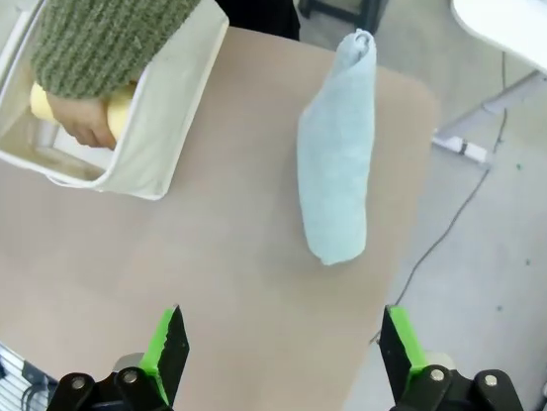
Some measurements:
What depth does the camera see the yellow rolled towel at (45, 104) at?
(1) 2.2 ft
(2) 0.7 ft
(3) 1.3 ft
3
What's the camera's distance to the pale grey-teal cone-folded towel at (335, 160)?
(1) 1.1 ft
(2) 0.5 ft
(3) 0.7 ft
1
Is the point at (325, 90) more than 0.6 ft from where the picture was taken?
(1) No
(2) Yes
2
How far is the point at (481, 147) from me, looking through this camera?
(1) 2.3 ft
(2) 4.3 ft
2
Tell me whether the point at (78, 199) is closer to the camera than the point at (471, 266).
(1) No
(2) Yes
2
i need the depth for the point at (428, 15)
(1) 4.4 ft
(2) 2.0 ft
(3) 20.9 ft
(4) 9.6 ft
1
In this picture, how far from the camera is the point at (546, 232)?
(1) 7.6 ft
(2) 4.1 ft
2
